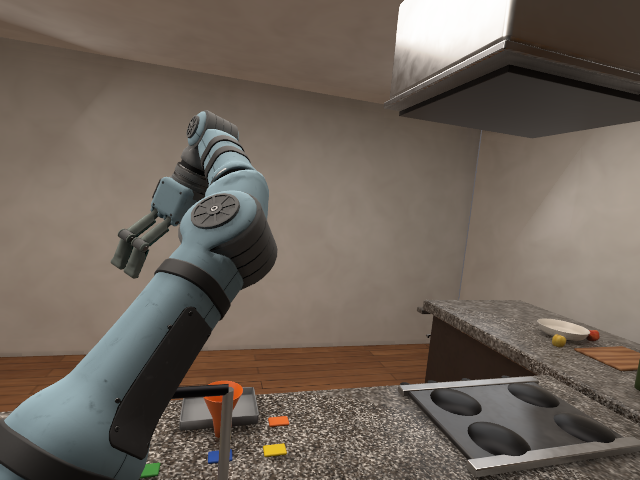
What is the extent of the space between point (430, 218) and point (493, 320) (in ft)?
6.470

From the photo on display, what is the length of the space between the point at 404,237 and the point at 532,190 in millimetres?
1328

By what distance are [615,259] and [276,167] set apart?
9.501 ft

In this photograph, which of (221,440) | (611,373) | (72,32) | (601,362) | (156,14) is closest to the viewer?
(221,440)

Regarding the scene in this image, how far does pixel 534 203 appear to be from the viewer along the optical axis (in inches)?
130.57

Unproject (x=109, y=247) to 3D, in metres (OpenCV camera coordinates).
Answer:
(-1.916, 0.068, 3.269)

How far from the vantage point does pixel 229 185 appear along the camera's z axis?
1.319ft

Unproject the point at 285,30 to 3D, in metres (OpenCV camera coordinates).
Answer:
(-0.217, -1.318, 2.260)

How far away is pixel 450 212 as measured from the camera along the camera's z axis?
4199 mm

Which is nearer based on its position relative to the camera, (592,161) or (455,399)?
(455,399)

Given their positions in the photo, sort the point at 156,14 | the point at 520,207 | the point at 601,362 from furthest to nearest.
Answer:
the point at 520,207 > the point at 156,14 > the point at 601,362

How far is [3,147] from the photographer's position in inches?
116.36

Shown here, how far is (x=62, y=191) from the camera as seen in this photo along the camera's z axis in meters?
3.111

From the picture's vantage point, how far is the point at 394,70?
3.700 ft

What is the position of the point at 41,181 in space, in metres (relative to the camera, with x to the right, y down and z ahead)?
(-2.372, -0.498, 3.059)

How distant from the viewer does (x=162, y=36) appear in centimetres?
251.8

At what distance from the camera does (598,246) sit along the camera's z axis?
2.744 m

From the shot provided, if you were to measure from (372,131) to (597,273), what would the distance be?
2.355 m

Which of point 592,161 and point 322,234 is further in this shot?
point 322,234

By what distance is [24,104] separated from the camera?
2.956 m

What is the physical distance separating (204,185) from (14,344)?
3.771 metres

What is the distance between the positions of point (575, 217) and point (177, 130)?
3.508 meters

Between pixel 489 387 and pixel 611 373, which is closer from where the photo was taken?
pixel 489 387
